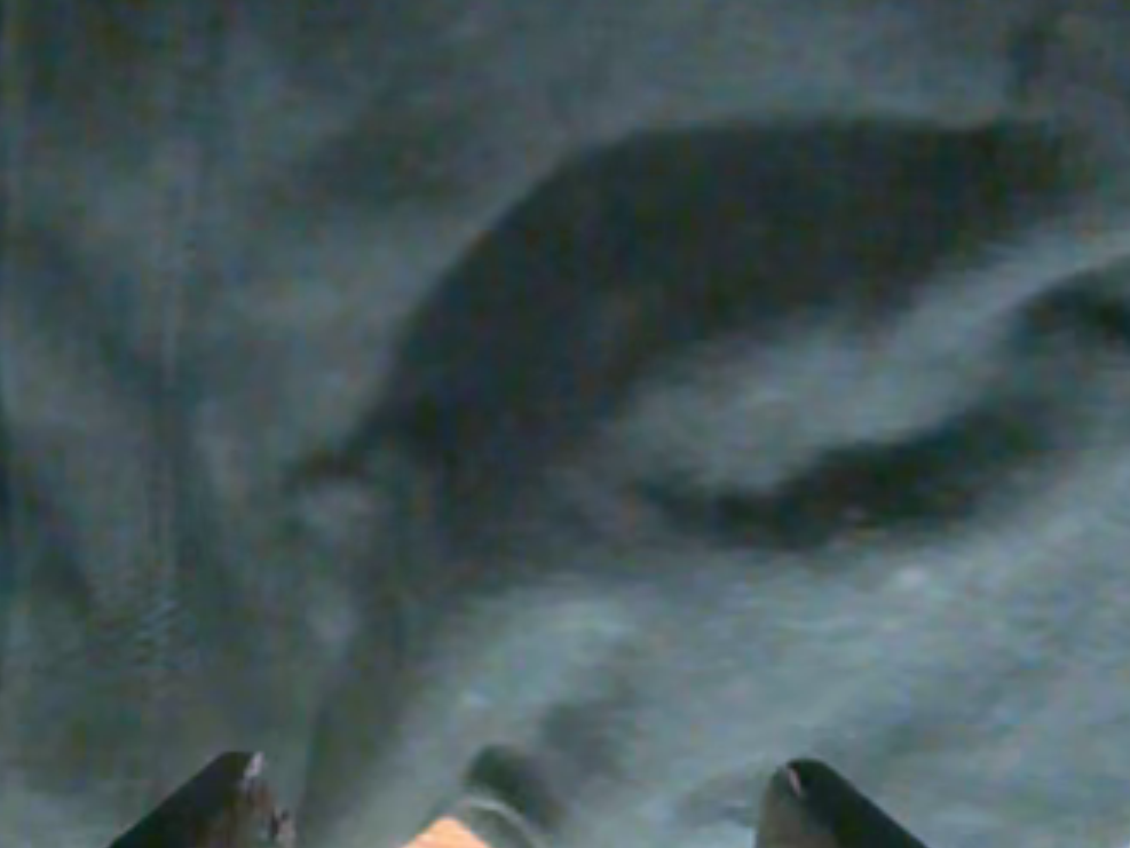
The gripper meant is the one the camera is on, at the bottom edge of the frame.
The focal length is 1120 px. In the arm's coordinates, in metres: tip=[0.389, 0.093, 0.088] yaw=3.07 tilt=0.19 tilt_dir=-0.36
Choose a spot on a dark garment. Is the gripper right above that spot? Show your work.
Dark garment: at (468, 307)
Where the gripper would land: (597, 516)
Gap right in the picture ≈ -0.021 m
Gap up in the picture ≈ 0.023 m
Picture right, in the arm's axes = (cos(yaw), sin(yaw)) = (cos(3.07), sin(3.07)) = (-0.997, 0.072)
Picture up, in the arm's axes = (-sin(yaw), cos(yaw)) = (-0.072, -0.997)
Move = gap right × picture right + gap up × picture up = -0.021 × (-0.997, 0.072) + 0.023 × (-0.072, -0.997) = (0.019, -0.024) m
Target = tip + move = (0.389, 0.093) + (0.019, -0.024) = (0.408, 0.069) m
Distance to move = √(0.019² + (-0.024)²) = 0.031 m
Lined up (within 0.02 m)? 0.031 ≥ 0.02, so no
